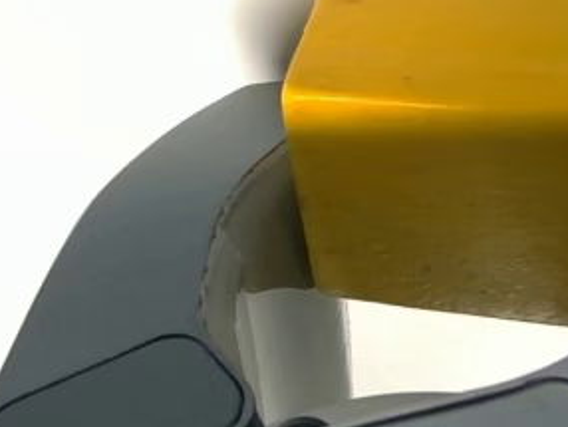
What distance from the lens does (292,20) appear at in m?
0.133

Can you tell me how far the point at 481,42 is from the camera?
88mm

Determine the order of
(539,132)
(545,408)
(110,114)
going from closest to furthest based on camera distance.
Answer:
(545,408) < (539,132) < (110,114)

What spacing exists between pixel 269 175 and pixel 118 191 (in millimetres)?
19

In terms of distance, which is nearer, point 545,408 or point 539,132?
point 545,408

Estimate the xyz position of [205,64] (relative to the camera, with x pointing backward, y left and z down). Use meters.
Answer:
(-0.148, 0.015, -0.029)

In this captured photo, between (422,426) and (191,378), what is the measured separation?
2.3 cm

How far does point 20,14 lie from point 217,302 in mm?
95

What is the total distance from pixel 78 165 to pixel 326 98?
0.110 meters

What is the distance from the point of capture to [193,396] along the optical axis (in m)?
0.072

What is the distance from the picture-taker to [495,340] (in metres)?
0.187

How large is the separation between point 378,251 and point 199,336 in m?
0.033

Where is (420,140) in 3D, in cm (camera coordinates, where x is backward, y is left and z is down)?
(-8.7, -1.5, -0.8)

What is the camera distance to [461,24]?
9.1 cm

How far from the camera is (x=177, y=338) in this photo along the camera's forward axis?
78mm

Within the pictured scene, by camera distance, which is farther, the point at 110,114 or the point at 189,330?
the point at 110,114

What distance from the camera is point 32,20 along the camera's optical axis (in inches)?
6.00

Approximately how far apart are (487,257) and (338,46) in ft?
0.106

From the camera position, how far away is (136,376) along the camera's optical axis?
0.247 feet

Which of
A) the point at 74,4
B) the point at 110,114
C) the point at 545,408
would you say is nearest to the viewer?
the point at 545,408

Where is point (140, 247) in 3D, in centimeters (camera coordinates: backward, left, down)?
(-8.9, 1.6, 0.4)

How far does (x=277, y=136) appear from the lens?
3.97 inches
